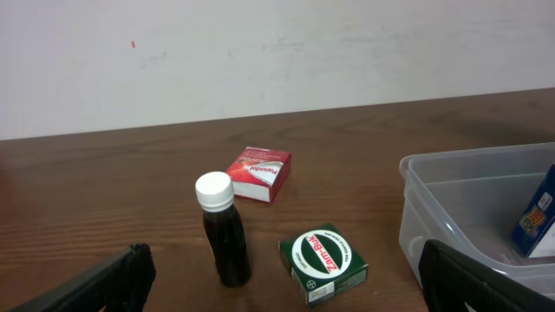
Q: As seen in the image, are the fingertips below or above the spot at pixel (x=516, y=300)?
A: Above.
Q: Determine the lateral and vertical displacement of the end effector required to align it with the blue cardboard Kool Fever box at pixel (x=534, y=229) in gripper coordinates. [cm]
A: 23.5 right, 10.2 down
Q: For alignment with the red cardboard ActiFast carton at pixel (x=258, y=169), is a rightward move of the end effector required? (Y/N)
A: N.
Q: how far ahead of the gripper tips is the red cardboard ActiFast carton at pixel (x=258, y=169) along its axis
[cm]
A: 26.0
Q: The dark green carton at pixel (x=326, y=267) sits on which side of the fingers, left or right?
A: right
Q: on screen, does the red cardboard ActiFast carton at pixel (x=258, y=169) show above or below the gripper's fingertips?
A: Above.
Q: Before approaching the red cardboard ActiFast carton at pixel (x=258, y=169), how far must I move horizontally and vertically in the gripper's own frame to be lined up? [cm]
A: 2.9 left, 10.9 down
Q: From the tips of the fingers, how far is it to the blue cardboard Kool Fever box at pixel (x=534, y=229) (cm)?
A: 28.8
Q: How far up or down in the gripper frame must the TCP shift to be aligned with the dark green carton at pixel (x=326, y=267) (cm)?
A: 12.7 down
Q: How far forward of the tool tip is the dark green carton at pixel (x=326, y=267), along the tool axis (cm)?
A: 11.1
